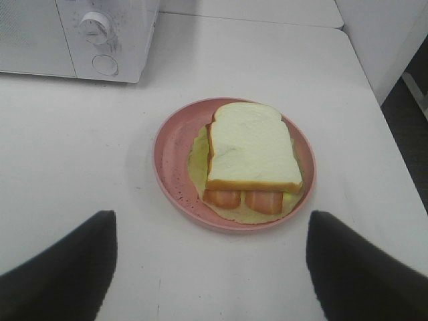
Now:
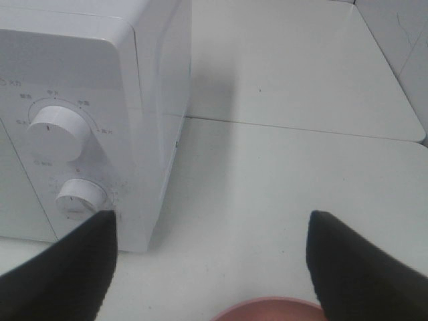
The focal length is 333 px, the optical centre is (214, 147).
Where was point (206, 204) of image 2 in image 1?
[179, 64]
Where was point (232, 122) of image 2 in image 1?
[196, 15]
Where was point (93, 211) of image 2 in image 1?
[105, 34]
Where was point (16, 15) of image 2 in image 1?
out of view
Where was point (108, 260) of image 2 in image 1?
on the gripper
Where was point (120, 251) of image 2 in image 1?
[119, 87]
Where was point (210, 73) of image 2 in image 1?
out of view
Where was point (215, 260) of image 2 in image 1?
[186, 92]
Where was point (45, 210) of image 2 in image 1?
[68, 44]
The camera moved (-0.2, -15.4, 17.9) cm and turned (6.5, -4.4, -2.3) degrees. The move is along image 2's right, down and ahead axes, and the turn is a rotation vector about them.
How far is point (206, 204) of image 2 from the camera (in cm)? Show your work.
Same point in image 1: (179, 64)
Lens distortion: small
Without the rotation = (179, 64) rotated by (-6.5, 4.4, 2.3) degrees = (208, 103)
Disparity in y = 103 - 204 = -101 px
Pixels from centre = 103 - 147 = -44 px
Depth = (focal length · move down - pixels from centre · move ahead) / disparity = (333 · (-15.4) - (-44) · 17.9) / (-101) = (-5128.2 - (-787.6)) / (-101) = -4340.6 / (-101) = 43.0 cm
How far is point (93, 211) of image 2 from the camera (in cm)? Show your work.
Same point in image 1: (105, 34)
Lens distortion: small
Without the rotation = (105, 34) rotated by (-6.5, 4.4, 2.3) degrees = (139, 73)
Disparity in y = 73 - 211 = -138 px
Pixels from centre = 73 - 147 = -74 px
Depth = (focal length · move down - pixels from centre · move ahead) / disparity = (333 · (-15.4) - (-74) · 17.9) / (-138) = (-5128.2 - (-1324.6)) / (-138) = -3803.6 / (-138) = 27.6 cm
